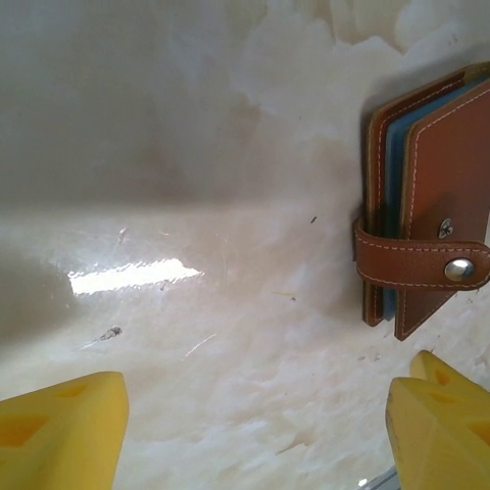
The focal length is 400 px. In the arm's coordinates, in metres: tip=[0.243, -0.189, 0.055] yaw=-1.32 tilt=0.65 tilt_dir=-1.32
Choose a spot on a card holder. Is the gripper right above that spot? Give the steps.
Card holder: pixel (435, 255)
Spot straight below the gripper: (174, 310)
Offset right in the picture: about 0.084 m
Offset up in the picture: about 0.007 m
Picture right, in the arm's axes = (cos(yaw), sin(yaw)) = (cos(-1.32), sin(-1.32)) = (0.248, -0.969)
Picture up, in the arm's axes = (-sin(yaw), cos(yaw)) = (0.969, 0.248)
Move = offset right * picture right + offset up * picture up = 0.084 * (0.248, -0.969) + 0.007 * (0.969, 0.248) = (0.028, -0.080) m
Target = tip + move = (0.243, -0.189) + (0.028, -0.080) = (0.271, -0.269) m
Distance to move = sqrt(0.028^2 + (-0.080)^2) = 0.085 m
Lined up (within 0.02 m)? 0.085 >= 0.02, so no
